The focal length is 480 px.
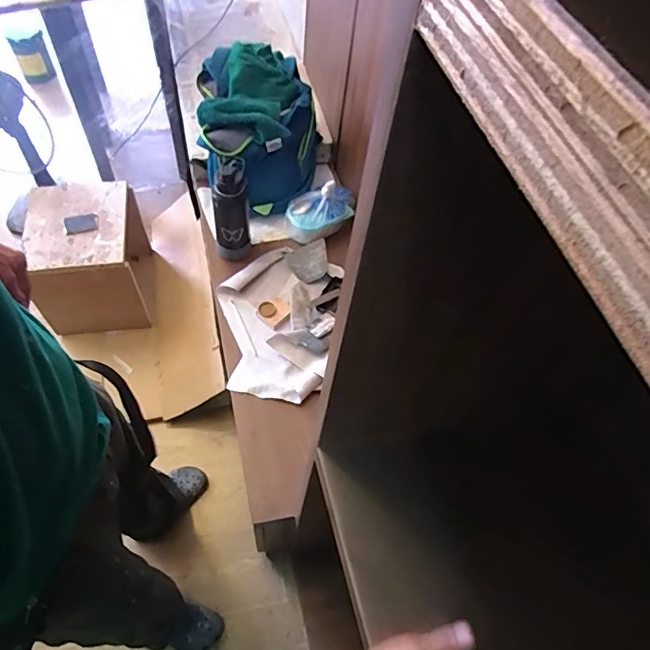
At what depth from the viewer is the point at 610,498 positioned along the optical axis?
475 mm

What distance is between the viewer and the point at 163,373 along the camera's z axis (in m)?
1.41

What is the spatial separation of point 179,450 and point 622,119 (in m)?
1.38

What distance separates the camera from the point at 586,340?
0.43 metres

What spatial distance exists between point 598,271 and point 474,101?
2.99 inches

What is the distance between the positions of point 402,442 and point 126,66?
82.76 inches

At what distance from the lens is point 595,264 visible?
13.2 cm

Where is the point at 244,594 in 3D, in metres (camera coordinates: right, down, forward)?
(-0.207, 0.689, 1.139)

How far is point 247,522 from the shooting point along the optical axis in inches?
48.54

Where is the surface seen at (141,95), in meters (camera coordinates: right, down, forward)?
(-0.768, -0.933, 2.033)

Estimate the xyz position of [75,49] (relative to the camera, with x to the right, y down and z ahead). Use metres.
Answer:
(-0.809, -0.871, 1.569)

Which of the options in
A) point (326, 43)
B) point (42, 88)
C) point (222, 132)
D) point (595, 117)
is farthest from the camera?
point (42, 88)

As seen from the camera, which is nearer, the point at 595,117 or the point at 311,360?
the point at 595,117

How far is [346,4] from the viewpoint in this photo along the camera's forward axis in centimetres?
119.4

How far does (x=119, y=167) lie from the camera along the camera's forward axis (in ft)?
6.29

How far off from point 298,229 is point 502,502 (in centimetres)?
91.7

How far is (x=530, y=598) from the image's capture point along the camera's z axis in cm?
48.6

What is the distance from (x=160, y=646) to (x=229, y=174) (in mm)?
1098

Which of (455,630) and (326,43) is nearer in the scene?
(455,630)

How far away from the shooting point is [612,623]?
45.7cm

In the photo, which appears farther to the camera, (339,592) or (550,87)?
(339,592)

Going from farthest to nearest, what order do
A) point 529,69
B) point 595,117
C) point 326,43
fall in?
point 326,43, point 529,69, point 595,117

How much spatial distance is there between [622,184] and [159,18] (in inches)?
66.17
